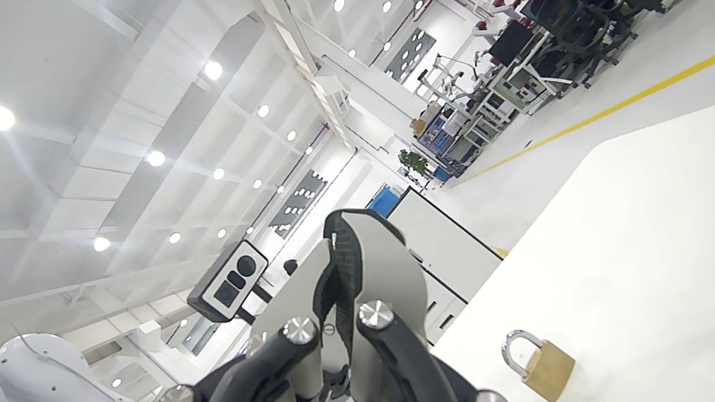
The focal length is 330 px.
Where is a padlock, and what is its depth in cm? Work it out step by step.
Position in the image: (550, 368)
Opposite edges: (522, 380), (551, 342)
Size in pixels = √((551 - 522)² + (380 - 342)²) = 48 px
Physical size ≈ 4.3 cm
Depth = focal length × physical size / size in pixels = 330 × 4.3 / 48 = 29.6 cm
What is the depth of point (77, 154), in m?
2.957
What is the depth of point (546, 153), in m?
3.143
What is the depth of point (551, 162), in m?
2.882
